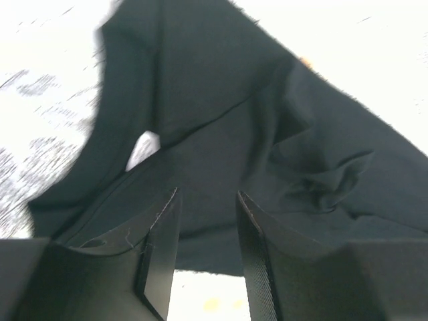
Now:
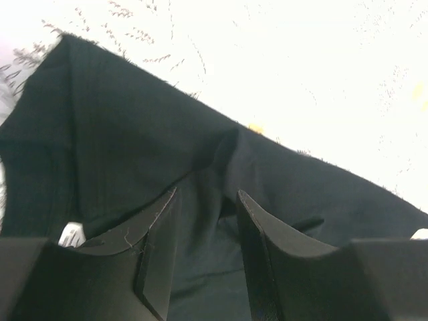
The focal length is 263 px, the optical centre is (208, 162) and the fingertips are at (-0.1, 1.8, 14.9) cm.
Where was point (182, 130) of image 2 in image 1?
[244, 53]
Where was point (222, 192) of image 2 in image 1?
[277, 115]
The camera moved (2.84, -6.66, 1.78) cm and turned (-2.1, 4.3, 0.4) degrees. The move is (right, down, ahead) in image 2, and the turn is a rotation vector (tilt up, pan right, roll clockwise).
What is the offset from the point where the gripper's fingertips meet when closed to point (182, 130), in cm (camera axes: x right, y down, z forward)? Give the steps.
Match in image 1: (244, 53)
Lens distortion: small
Corrected for the turn = (244, 53) rotated by (2.1, -4.3, -0.4) degrees = (224, 42)
Parallax in y = 42 - 130 = -88 px
Pixels from centre = 42 - 162 = -120 px
Depth = (focal length * move down - pixels from centre * move ahead) / parallax = (263 * (-6.66) - (-120) * 1.78) / (-88) = (-1751.58 - (-213.6)) / (-88) = -1537.98 / (-88) = 17.5 cm
Right of the camera = (x - centre x) * depth / focal length = (182 - 208) * 17.5 / 263 = -1.7 cm
Down from the camera = (y - centre y) * depth / focal length = (130 - 162) * 17.5 / 263 = -2.1 cm
From the fingertips = (right, down, depth) - fingertips = (-1.7, -2.1, 17.5) - (-0.1, 1.8, 14.9) = (-1.6, -3.9, 2.6) cm
Between the fingers? no
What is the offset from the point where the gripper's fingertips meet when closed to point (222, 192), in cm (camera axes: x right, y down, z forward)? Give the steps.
Match in image 1: (277, 115)
Lens distortion: small
Corrected for the turn = (277, 115) rotated by (2.1, -4.3, -0.4) degrees = (256, 105)
Parallax in y = 105 - 192 = -87 px
Pixels from centre = 105 - 162 = -57 px
Depth = (focal length * move down - pixels from centre * move ahead) / parallax = (263 * (-6.66) - (-57) * 1.78) / (-87) = (-1751.58 - (-101.46)) / (-87) = -1650.12 / (-87) = 19.0 cm
Right of the camera = (x - centre x) * depth / focal length = (222 - 208) * 19.0 / 263 = 1.0 cm
Down from the camera = (y - centre y) * depth / focal length = (192 - 162) * 19.0 / 263 = 2.2 cm
From the fingertips = (right, down, depth) - fingertips = (1.0, 2.2, 19.0) - (-0.1, 1.8, 14.9) = (1.1, 0.4, 4.1) cm
Between the fingers? no
